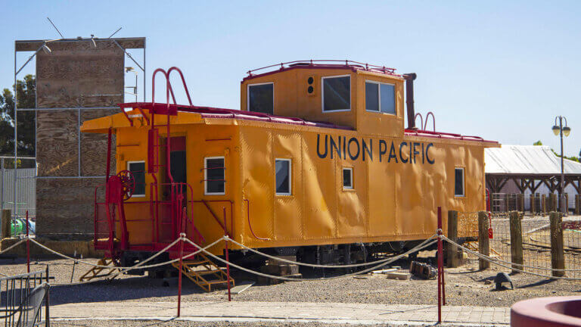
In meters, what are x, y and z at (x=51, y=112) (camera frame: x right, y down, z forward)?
(-7.80, -1.66, 21.00)

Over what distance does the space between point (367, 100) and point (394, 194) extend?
2560 millimetres

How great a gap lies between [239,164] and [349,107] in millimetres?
4035

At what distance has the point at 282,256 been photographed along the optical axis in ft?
46.6

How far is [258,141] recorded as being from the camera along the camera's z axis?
13.7 meters

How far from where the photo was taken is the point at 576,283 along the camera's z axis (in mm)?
12953

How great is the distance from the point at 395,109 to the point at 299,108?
2.54 meters

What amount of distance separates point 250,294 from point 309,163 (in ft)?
12.8

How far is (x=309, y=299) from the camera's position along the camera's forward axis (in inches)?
441

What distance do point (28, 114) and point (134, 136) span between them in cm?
3540

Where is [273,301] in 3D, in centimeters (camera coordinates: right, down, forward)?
(-29, 234, 1094)

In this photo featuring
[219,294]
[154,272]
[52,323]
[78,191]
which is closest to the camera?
[52,323]

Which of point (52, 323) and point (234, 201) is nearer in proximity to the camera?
point (52, 323)

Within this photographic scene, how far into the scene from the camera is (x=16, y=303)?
34.0ft

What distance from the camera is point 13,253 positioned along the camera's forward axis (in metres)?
19.5

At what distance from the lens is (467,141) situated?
63.4ft

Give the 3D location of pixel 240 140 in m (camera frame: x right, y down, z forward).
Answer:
(-1.03, -0.47, 13.26)

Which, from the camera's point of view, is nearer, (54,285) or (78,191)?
(54,285)

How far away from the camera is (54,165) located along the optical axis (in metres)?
20.8

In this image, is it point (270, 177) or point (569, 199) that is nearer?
point (270, 177)

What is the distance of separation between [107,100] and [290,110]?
7.26 m

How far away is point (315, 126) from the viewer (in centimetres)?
1495

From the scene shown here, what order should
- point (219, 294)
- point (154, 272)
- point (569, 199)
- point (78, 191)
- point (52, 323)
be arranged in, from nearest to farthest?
point (52, 323)
point (219, 294)
point (154, 272)
point (78, 191)
point (569, 199)
